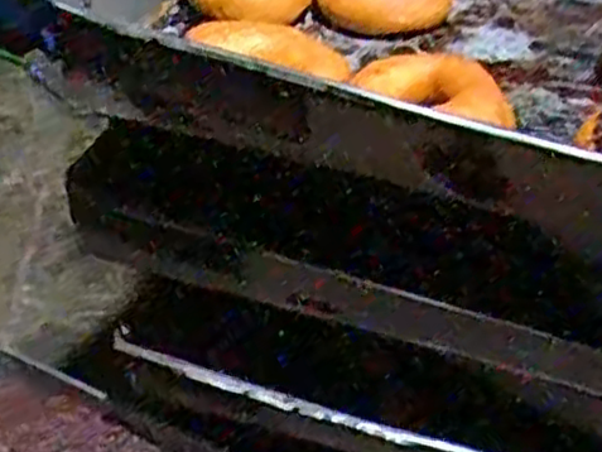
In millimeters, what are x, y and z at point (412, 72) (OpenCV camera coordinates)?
(65, -90, 508)

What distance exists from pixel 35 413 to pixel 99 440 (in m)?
0.062

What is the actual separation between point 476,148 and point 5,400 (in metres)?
0.509

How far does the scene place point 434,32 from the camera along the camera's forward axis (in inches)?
23.99

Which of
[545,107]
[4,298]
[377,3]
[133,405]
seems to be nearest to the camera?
[545,107]

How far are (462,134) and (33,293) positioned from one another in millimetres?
865

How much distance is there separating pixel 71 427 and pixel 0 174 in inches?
27.27

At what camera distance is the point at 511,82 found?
0.554 m

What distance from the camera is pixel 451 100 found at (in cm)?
50.1

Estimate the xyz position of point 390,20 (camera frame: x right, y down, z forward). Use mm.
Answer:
(62, -142, 602)

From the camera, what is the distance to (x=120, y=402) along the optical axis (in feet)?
2.462

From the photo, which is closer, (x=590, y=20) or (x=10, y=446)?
(x=590, y=20)

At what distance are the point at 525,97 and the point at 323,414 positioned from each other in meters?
0.258

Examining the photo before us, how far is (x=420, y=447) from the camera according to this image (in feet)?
2.010

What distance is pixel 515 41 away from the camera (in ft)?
1.934

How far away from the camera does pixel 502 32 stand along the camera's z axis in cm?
60.0

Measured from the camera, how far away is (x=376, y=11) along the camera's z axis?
597mm

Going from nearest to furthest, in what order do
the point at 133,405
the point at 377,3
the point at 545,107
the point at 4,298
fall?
the point at 545,107, the point at 377,3, the point at 133,405, the point at 4,298

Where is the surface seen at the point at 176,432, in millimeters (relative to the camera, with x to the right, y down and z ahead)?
(-104, 172, 738)

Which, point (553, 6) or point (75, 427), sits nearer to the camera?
point (553, 6)

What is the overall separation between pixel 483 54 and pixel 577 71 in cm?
6.2

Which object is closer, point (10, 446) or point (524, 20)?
point (524, 20)

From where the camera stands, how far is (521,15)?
61.4cm
